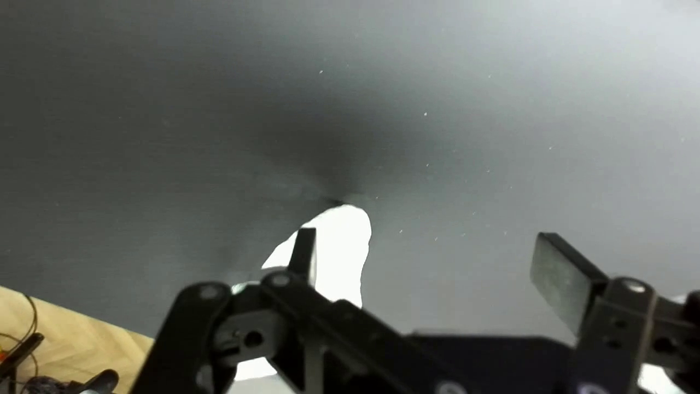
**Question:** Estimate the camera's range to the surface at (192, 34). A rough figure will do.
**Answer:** approximately 43 centimetres

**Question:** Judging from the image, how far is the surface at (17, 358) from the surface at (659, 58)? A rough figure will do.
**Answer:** approximately 263 centimetres

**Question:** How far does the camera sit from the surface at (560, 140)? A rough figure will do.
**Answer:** approximately 45 centimetres

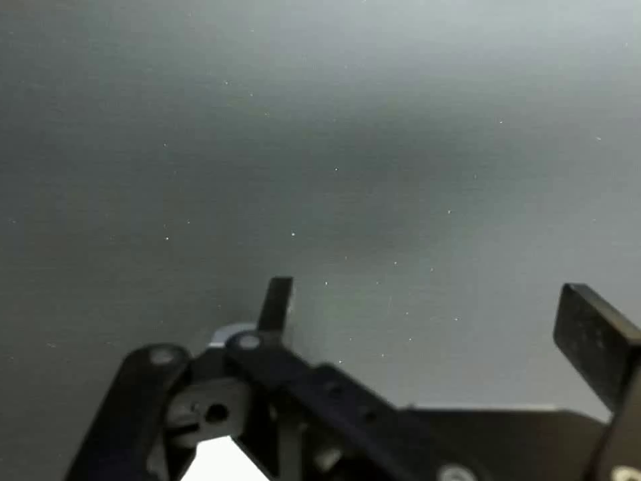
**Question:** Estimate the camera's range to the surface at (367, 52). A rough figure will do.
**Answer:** approximately 40 centimetres

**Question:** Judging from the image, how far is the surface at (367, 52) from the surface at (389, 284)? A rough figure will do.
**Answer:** approximately 22 centimetres

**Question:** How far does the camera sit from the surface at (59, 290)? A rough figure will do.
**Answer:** approximately 51 centimetres

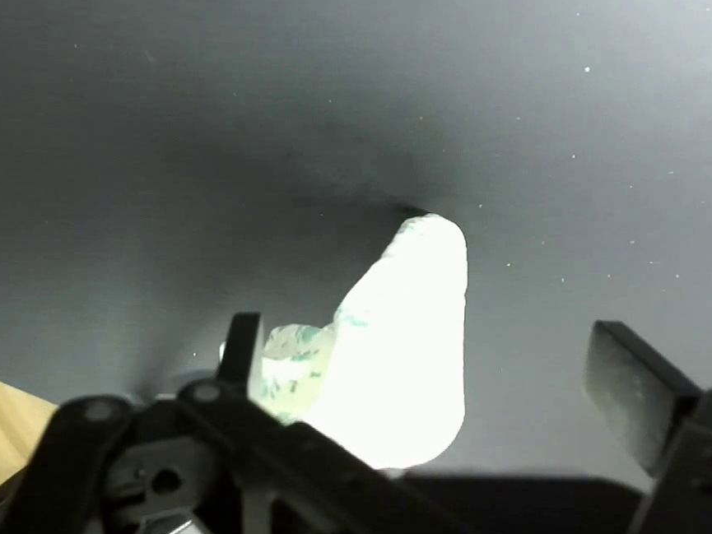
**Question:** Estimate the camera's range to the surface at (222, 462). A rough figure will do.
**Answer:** approximately 10 centimetres

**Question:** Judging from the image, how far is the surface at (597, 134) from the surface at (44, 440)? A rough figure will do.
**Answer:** approximately 43 centimetres

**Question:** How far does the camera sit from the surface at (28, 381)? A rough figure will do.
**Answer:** approximately 57 centimetres

